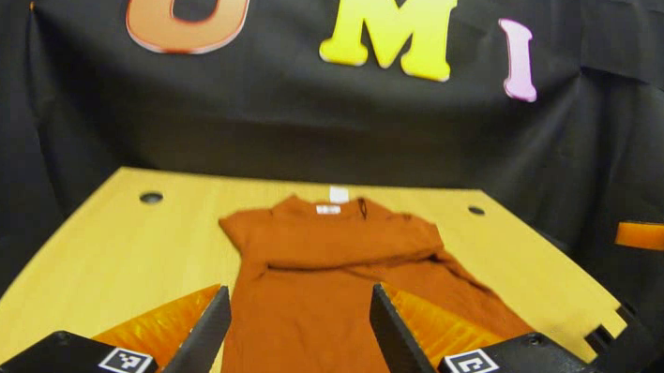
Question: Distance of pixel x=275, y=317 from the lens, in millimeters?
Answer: 329 mm

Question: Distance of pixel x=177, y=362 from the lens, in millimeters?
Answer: 72 mm

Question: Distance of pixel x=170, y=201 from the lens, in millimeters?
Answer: 560 mm

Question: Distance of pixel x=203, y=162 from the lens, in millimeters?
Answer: 677 mm

